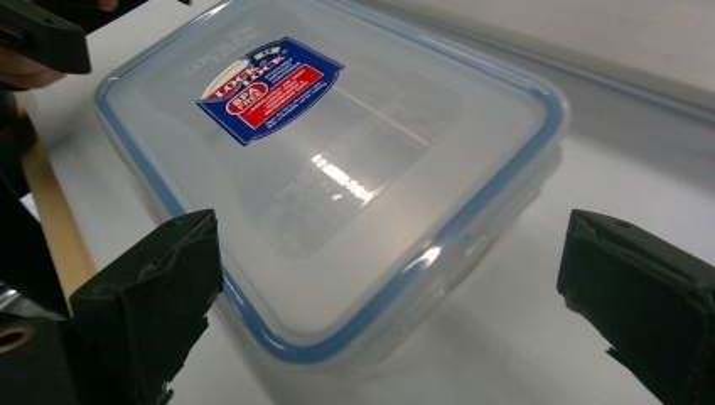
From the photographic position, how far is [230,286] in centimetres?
11.1

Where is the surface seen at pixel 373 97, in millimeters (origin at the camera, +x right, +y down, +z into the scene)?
(6, -39, 137)

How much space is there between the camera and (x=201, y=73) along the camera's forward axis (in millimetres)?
167

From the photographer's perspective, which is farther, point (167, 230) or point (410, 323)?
point (410, 323)

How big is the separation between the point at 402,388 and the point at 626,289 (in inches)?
4.01

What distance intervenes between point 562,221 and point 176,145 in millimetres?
170

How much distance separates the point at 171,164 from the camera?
143 millimetres

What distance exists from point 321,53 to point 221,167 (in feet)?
0.21

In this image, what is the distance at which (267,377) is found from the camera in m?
0.16

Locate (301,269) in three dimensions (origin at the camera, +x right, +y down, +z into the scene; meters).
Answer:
(-0.017, 0.020, 0.111)

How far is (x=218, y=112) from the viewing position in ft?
0.49

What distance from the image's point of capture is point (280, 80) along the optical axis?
152 mm

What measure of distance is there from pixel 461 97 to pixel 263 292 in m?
0.09

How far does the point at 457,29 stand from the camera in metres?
0.25

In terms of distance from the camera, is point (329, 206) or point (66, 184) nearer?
point (329, 206)

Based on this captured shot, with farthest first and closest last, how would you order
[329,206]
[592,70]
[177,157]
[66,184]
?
1. [66,184]
2. [592,70]
3. [177,157]
4. [329,206]

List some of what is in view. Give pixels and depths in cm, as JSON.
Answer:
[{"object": "container", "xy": [338, 169], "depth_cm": 12.4}]

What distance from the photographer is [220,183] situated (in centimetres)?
13.1
